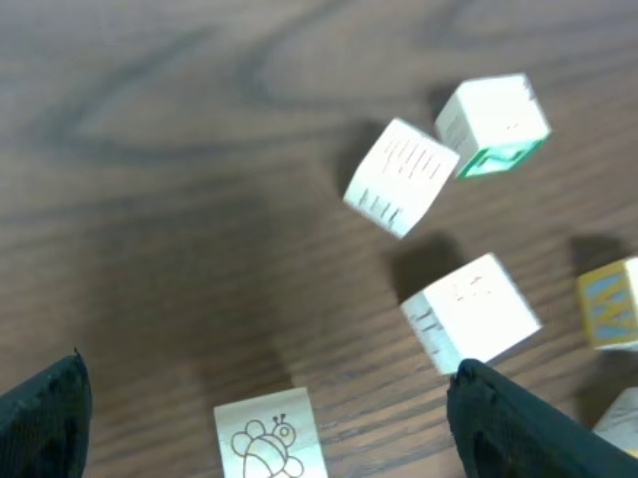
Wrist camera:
Q1. If you reflected this image in a mirror held along its side edge, would the reflection show the bee block @ (x=265, y=427) to the left or right of the ball block @ (x=493, y=127)?
A1. right

Q2. To drag a cursor across this photo from the bee block @ (x=265, y=427) to the ball block @ (x=493, y=127), which way would you move the mouse, left or right?
A2. right

